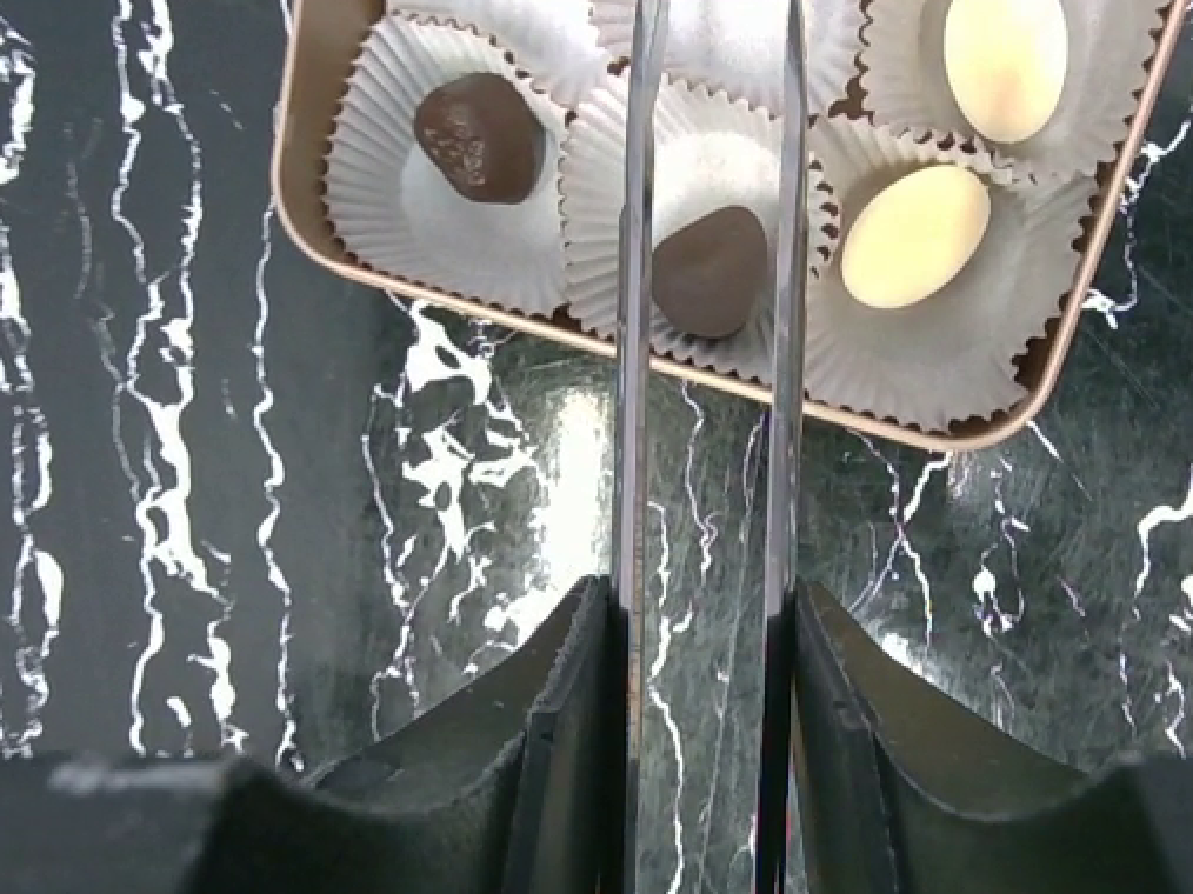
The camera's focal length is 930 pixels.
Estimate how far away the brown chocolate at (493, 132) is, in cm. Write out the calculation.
Physical size ≈ 2.8 cm
Opposite edges: (442, 174), (527, 106)
Apparent size = √((527 - 442)² + (174 - 106)²) = 109 px
Distance = focal length × physical size / apparent size = 930 × 2.8 / 109 = 23.9 cm
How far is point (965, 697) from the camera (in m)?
0.265
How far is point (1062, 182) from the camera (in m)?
0.210
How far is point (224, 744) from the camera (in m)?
0.321
